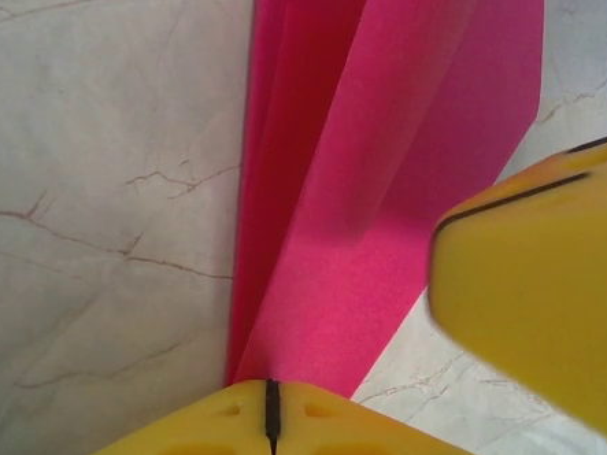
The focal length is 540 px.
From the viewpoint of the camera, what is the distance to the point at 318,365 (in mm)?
101

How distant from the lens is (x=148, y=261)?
0.078 m

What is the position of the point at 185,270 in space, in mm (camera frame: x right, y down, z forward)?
(-18, 7, 83)

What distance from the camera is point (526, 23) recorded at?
147mm

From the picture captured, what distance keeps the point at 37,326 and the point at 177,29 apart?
4.6 centimetres

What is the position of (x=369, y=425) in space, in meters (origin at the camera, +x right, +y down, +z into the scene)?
(0.009, 0.027, 0.075)

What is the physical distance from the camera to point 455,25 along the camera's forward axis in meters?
0.119

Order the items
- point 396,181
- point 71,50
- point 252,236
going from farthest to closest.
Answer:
point 396,181
point 252,236
point 71,50

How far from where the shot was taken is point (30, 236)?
0.216 feet

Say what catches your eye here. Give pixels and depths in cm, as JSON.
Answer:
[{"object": "paper", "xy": [387, 126], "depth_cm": 10.6}]

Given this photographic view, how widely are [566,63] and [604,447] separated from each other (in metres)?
0.167

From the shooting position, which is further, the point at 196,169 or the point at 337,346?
the point at 337,346

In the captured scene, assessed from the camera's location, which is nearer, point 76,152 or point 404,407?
point 76,152

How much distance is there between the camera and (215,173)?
0.277ft

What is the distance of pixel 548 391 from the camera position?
0.065m

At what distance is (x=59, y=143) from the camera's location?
67 millimetres

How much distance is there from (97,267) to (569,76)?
0.516 feet
